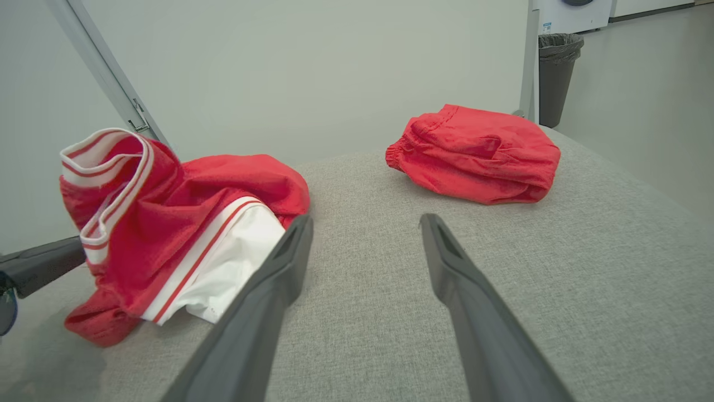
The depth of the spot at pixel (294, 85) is 25.4 inches.
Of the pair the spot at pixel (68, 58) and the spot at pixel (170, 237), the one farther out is the spot at pixel (68, 58).
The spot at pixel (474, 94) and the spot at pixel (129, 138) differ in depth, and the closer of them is the spot at pixel (129, 138).
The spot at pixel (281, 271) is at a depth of 3.1 inches.
